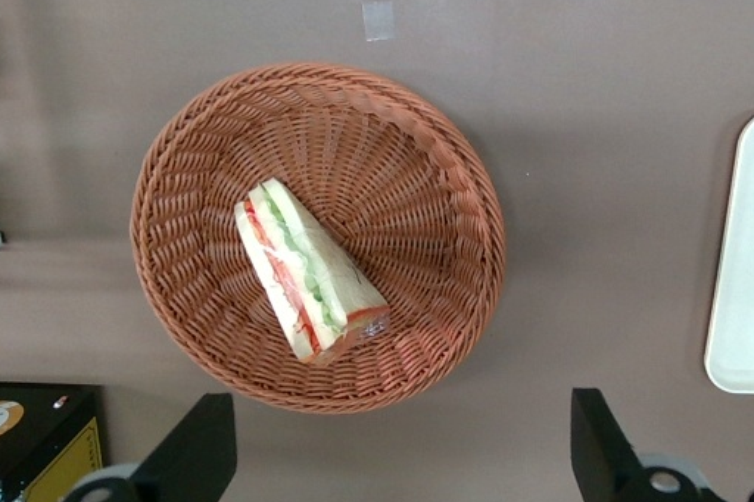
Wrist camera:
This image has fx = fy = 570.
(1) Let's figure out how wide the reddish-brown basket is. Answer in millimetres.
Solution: 294
